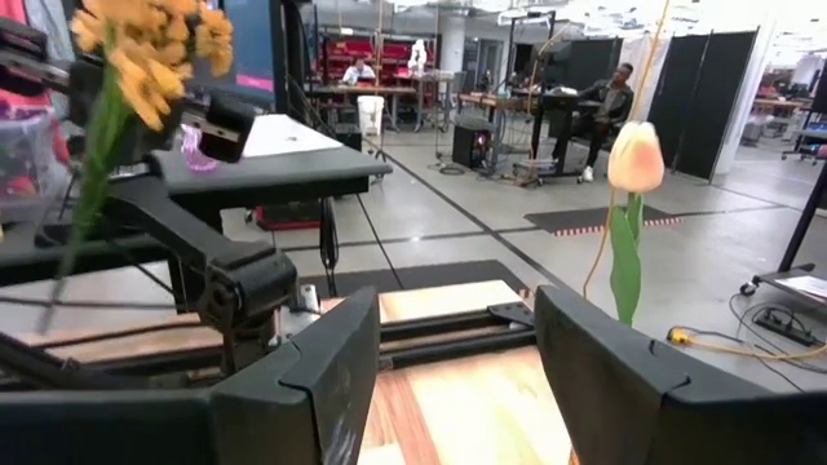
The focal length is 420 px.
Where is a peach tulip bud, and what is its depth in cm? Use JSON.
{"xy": [636, 159], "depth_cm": 25.8}
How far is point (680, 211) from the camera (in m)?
4.044
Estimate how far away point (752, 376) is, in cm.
186.9
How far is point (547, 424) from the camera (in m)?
0.444
